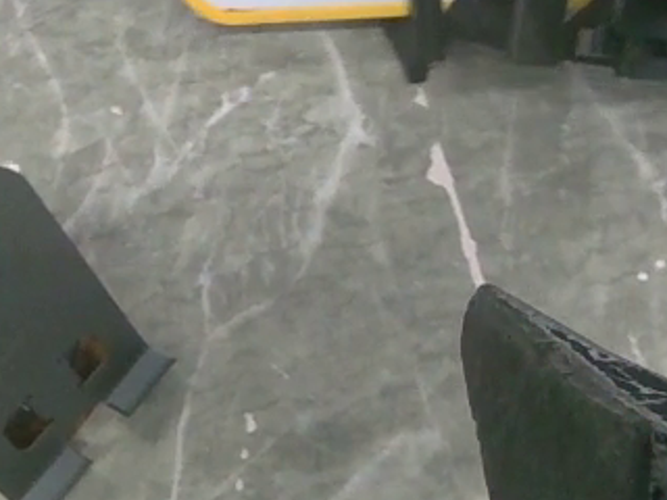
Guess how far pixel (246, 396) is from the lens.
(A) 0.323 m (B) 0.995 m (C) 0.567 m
A

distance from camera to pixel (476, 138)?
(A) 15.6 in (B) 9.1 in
A

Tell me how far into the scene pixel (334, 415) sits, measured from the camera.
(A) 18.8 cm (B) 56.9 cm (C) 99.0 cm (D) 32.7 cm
D

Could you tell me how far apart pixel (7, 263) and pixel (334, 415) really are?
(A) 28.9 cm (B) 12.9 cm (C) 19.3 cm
B

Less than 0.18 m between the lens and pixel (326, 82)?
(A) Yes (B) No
B

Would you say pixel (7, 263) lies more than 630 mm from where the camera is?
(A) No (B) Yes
A

